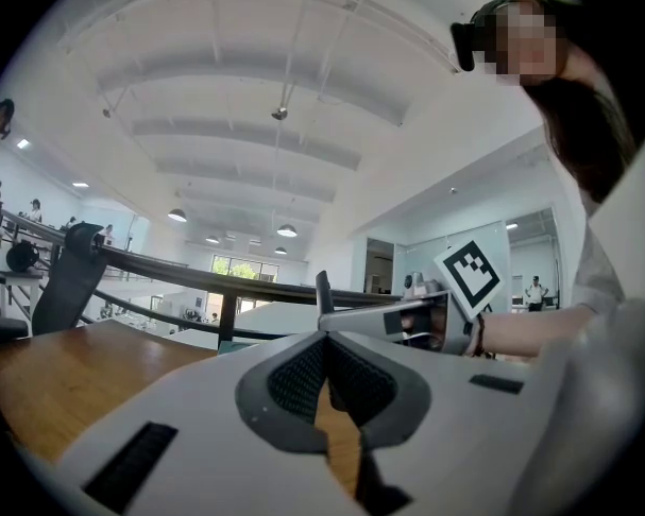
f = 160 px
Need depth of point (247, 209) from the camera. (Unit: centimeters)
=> around 473.8 centimeters
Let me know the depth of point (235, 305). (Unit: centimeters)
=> around 61.3 centimeters
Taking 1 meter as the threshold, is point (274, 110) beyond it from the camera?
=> yep
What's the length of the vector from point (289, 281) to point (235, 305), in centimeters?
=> around 513.3 centimeters
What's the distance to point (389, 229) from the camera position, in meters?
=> around 3.539 meters
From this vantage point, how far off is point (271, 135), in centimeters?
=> around 260.2 centimeters
